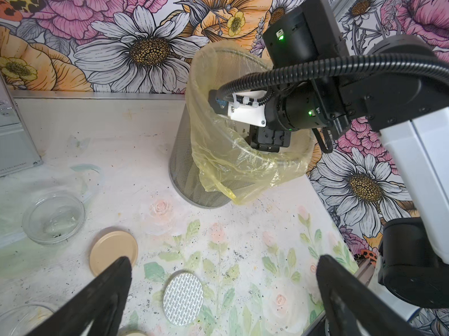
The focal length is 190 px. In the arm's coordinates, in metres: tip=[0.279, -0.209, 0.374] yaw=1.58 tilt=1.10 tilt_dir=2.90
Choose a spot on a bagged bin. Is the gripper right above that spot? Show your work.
Bagged bin: pixel (184, 177)
Going straight down, the gripper lands at: (146, 285)
Offset right in the picture ≈ 0.034 m
Offset up in the picture ≈ 0.196 m
Picture right, in the arm's axes = (cos(yaw), sin(yaw)) = (cos(1.58), sin(1.58)) = (-0.009, 1.000)
Picture up, in the arm's axes = (-sin(yaw), cos(yaw)) = (-1.000, -0.009)
Move = offset right * picture right + offset up * picture up = 0.034 * (-0.009, 1.000) + 0.196 * (-1.000, -0.009) = (-0.196, 0.032) m
New position = tip + move = (0.279, -0.209) + (-0.196, 0.032) = (0.083, -0.177) m
Distance to move = sqrt((-0.196)^2 + 0.032^2) = 0.199 m
Lined up (within 0.02 m)? 0.199 >= 0.02, so no
